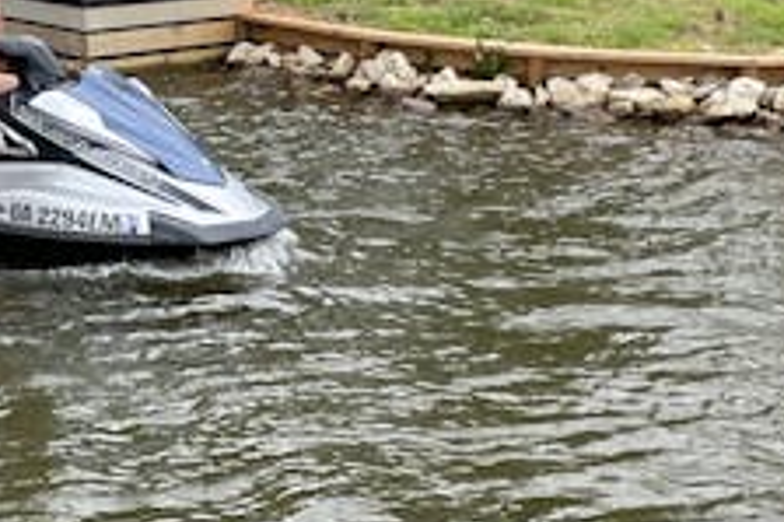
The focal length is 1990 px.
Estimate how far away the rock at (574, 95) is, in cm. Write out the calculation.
Edge pixels: (544, 87), (612, 81)
Physical span ~ 40.7 cm
Apparent span = sqrt((612 - 544)**2 + (87 - 81)**2) = 68 px
Depth = focal length * physical span / apparent span = 1990 * 40.7 / 68 = 1191.1 cm
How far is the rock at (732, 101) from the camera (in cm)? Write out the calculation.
Edge pixels: (701, 101), (763, 97)
Physical span ~ 36.1 cm
Apparent span = sqrt((763 - 701)**2 + (101 - 97)**2) = 62 px
Depth = focal length * physical span / apparent span = 1990 * 36.1 / 62 = 1158.7 cm
